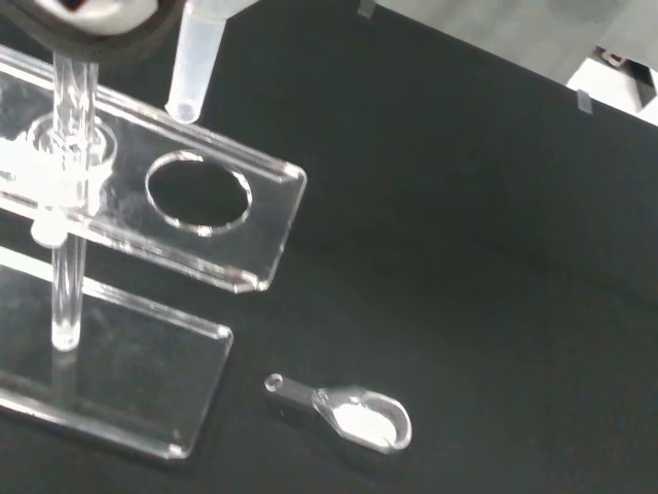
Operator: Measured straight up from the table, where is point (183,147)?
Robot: 187 mm
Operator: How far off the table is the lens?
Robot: 396 mm
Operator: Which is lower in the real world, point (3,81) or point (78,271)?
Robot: Point (78,271)
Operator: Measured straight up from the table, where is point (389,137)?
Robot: 0 mm
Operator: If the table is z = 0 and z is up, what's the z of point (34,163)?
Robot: 184 mm
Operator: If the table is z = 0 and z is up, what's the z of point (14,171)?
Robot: 183 mm
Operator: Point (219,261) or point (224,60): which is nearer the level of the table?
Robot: Point (224,60)
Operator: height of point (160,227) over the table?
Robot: 183 mm
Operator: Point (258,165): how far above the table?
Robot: 189 mm
